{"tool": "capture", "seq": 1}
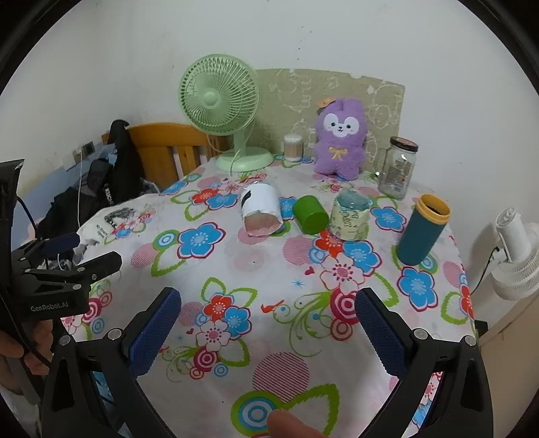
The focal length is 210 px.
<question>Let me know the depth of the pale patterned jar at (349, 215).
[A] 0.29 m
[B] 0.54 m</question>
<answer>A</answer>
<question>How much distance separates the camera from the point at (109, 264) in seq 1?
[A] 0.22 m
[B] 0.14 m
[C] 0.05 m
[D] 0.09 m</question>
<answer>B</answer>
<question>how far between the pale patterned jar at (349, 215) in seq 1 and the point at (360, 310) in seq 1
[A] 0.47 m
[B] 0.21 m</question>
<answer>B</answer>
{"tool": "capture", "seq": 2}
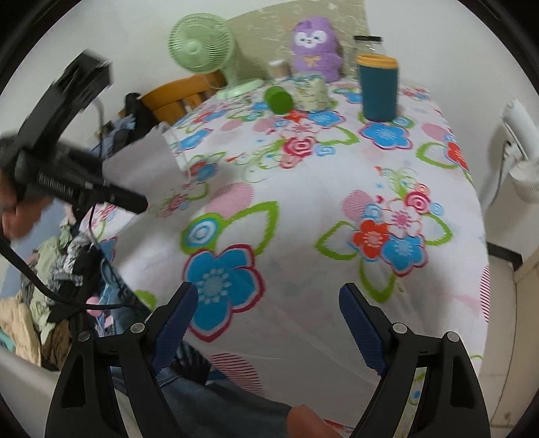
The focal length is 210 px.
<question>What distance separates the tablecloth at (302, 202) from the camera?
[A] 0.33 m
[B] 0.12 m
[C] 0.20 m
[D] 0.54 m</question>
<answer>C</answer>
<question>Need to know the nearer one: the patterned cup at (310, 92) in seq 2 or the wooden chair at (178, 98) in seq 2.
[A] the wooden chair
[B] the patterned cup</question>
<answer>B</answer>
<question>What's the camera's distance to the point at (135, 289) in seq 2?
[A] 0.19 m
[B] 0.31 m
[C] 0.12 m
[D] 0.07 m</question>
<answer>A</answer>
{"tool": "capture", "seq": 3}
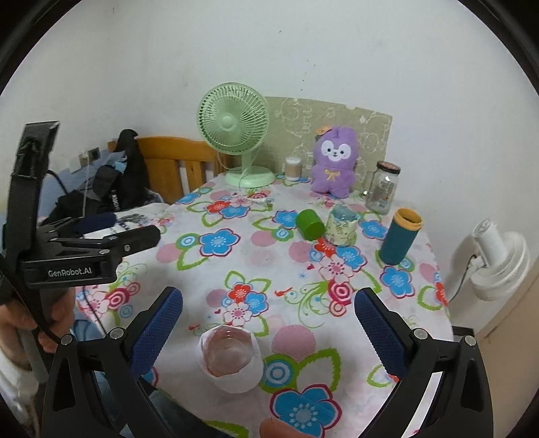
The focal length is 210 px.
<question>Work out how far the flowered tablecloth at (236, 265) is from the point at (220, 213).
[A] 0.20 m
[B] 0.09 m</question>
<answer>A</answer>
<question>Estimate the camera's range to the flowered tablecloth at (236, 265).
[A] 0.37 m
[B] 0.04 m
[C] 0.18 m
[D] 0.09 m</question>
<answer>A</answer>
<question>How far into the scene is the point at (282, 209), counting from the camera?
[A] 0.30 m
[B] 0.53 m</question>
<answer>B</answer>
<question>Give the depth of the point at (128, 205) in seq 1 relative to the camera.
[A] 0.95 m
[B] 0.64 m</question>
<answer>B</answer>
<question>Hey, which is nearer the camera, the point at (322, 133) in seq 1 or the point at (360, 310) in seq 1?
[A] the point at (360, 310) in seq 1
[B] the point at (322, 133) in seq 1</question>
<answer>A</answer>
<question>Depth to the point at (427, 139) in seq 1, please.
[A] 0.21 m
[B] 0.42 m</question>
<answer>B</answer>
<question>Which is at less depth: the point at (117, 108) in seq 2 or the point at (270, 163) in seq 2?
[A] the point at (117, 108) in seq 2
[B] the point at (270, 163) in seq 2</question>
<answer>B</answer>
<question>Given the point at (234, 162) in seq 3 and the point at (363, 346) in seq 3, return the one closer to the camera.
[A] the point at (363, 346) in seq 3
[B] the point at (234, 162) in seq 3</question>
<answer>A</answer>
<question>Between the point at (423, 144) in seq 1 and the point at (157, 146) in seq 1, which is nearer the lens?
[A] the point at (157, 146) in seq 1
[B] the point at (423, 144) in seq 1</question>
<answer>B</answer>
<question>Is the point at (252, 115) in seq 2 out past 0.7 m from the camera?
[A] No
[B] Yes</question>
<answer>A</answer>
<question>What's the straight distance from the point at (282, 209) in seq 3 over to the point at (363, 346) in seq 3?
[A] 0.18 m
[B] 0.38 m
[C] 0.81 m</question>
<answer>B</answer>
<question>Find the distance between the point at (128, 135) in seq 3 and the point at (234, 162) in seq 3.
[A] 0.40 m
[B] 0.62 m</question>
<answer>B</answer>
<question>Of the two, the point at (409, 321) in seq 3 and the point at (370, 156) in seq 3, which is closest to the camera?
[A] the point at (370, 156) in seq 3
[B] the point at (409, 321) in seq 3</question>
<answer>B</answer>
